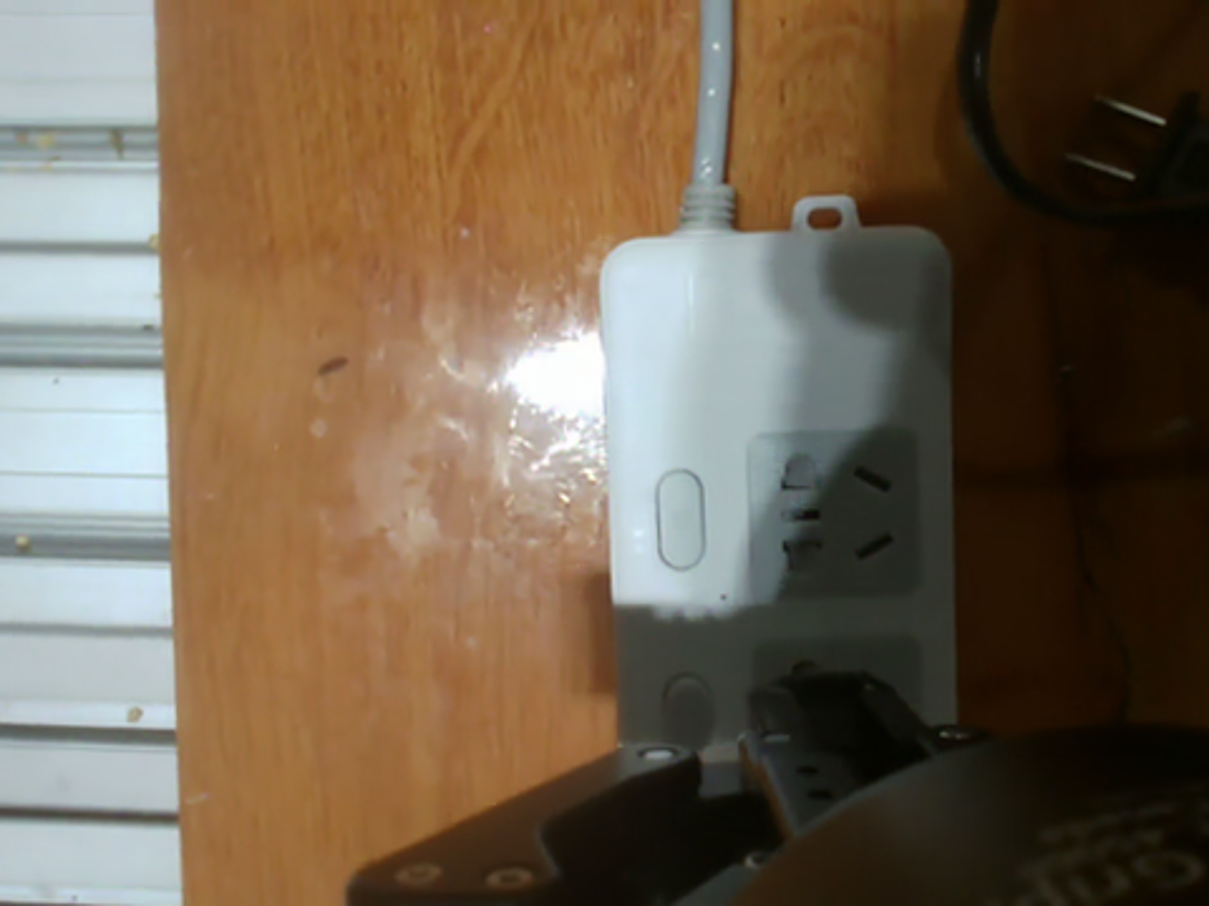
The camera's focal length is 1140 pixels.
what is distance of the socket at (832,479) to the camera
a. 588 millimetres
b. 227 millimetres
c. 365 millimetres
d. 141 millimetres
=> b.
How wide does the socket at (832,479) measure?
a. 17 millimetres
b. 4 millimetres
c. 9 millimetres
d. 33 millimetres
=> d.
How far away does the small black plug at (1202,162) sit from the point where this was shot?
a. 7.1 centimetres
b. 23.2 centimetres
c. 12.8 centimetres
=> b.
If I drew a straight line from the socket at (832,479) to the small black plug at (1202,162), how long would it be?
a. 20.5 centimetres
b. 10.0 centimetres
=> b.
